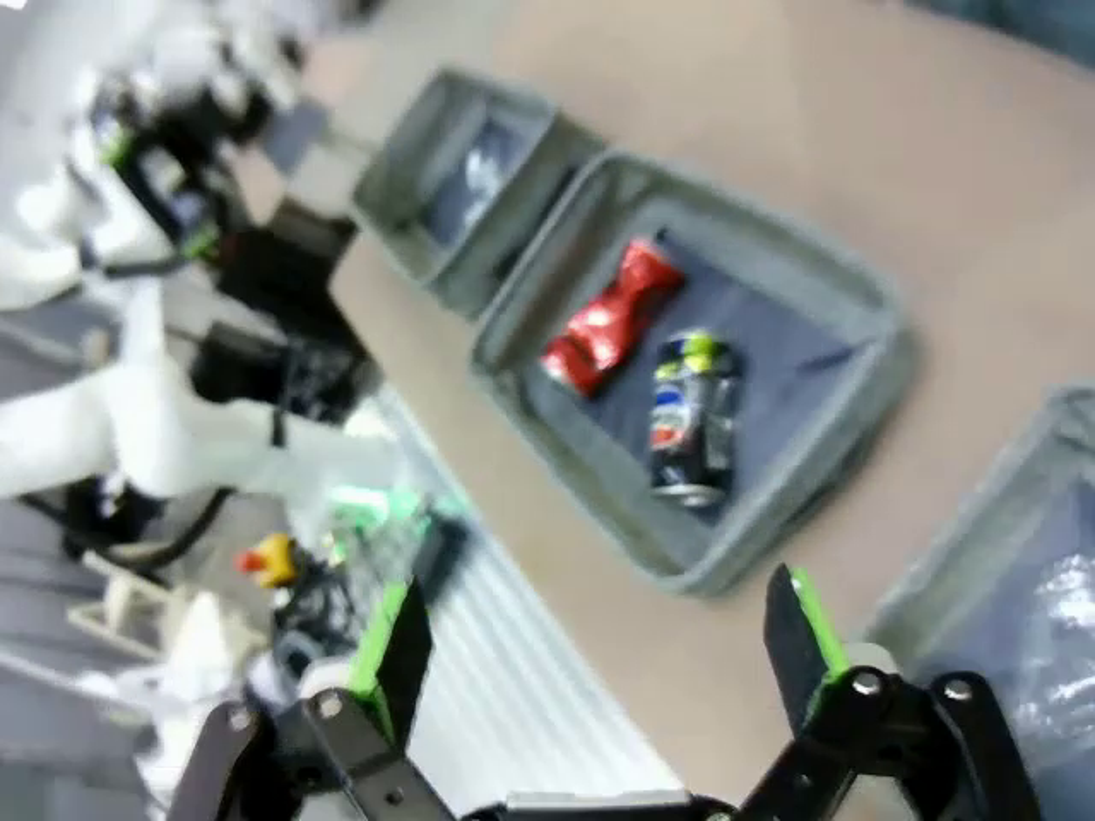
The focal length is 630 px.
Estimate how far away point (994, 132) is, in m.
0.334
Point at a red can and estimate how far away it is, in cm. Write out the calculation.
Position in the image: (599, 337)
Edge pixels: (562, 382), (663, 255)
Span in pixels = √((663 − 562)² + (382 − 255)²) = 162 px
Physical span ≈ 12.5 cm
Depth = focal length × physical span ÷ span in pixels = 630 × 12.5 ÷ 162 = 48.6 cm
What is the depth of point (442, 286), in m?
0.574
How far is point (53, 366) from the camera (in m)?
3.115
